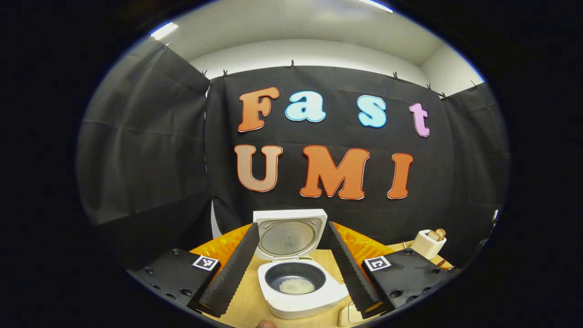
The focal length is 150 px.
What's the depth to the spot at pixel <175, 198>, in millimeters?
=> about 568 millimeters
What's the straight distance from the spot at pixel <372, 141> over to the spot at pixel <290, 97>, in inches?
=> about 22.0 inches
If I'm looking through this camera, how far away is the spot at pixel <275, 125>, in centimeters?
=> about 80.2 centimeters
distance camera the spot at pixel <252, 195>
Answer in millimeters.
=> about 851 millimeters
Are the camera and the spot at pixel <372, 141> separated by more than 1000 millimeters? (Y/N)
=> N
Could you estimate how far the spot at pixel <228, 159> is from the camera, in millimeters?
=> about 892 millimeters
